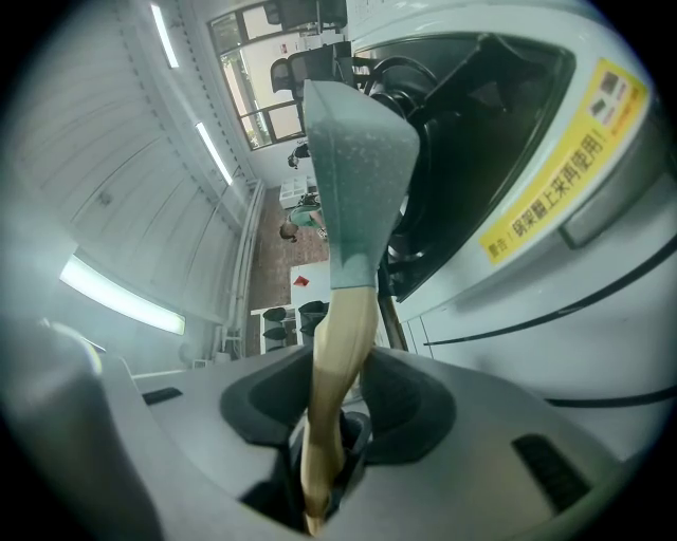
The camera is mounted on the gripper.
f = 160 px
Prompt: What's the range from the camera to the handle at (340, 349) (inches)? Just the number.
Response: 2.9

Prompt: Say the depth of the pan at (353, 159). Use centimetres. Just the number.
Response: 7.0

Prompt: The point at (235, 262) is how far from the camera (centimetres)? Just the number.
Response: 264.2

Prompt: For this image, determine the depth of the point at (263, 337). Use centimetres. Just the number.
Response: 147.8

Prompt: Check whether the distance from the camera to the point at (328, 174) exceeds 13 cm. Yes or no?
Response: no

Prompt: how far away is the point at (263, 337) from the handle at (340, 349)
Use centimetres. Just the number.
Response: 173.9

